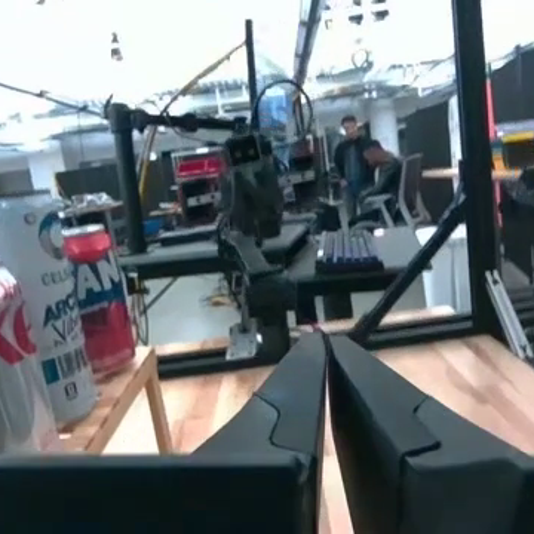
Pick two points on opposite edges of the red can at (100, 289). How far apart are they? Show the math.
Actual span ≈ 11.8 cm
Edges: (86, 225), (117, 367)
Apparent span = √((117 - 86)² + (367 - 225)²) = 145 px
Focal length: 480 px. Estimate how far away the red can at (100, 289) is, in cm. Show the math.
Depth = focal length × actual span / apparent span = 480 × 11.8 / 145 = 39.1 cm
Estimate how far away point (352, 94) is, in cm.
450.2
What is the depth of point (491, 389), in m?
0.629
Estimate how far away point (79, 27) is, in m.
3.989
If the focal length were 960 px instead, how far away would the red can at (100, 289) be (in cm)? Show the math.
Depth = focal length × actual span / apparent span = 960 × 11.8 / 145 = 78.1 cm
